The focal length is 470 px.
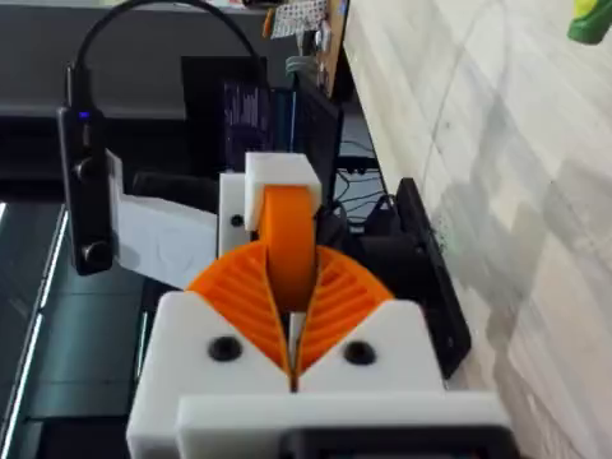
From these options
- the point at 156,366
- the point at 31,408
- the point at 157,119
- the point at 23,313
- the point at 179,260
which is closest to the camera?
the point at 156,366

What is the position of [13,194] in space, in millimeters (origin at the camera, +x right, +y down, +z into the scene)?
(-1927, -231, 2970)

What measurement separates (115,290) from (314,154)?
234.7cm

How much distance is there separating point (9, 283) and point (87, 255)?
116.00 inches

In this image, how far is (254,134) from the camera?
119.2 cm

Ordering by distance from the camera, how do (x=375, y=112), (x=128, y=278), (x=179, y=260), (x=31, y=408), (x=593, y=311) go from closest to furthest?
(x=593, y=311) < (x=179, y=260) < (x=375, y=112) < (x=31, y=408) < (x=128, y=278)

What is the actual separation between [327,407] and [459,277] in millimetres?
316

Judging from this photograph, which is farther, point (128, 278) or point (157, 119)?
point (157, 119)

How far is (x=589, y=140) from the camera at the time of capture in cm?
25.2

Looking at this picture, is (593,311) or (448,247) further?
(448,247)

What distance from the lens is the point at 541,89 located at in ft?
0.95

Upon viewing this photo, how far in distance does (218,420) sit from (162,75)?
10.689ft

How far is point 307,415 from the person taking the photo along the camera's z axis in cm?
10.4

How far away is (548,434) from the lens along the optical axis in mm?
284

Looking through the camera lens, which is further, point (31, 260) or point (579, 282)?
point (31, 260)

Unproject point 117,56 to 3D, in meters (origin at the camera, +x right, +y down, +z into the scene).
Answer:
(-1.207, -1.110, 2.914)

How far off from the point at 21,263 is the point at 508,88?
3193 millimetres

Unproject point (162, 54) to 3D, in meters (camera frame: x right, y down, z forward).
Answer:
(-0.922, -1.128, 2.936)

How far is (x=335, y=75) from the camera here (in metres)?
1.44

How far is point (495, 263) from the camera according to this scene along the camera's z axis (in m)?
0.34

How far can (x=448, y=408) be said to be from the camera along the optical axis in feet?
0.36

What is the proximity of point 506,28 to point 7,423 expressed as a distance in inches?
112.33

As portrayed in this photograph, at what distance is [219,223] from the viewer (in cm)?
29.4
